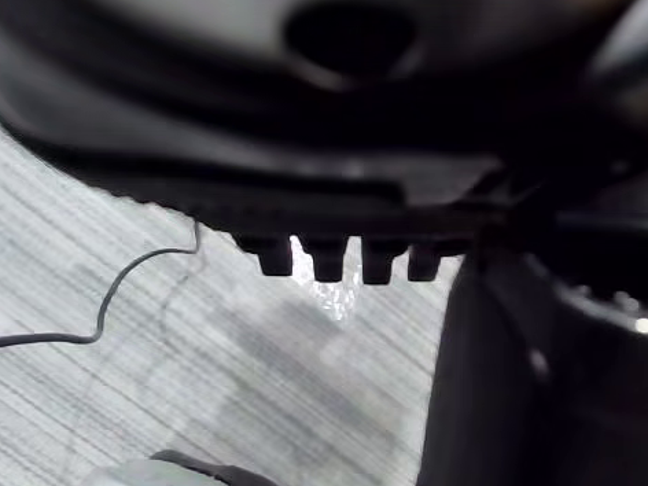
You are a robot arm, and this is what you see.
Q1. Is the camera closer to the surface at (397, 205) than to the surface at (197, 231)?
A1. yes

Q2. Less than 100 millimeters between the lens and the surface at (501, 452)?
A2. yes

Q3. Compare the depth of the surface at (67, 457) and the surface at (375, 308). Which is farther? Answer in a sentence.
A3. Out of the surface at (67, 457) and the surface at (375, 308), the one further from the camera is the surface at (375, 308).

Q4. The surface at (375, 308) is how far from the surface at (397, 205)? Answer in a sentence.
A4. The straight-line distance between the surface at (397, 205) and the surface at (375, 308) is 652 millimeters.

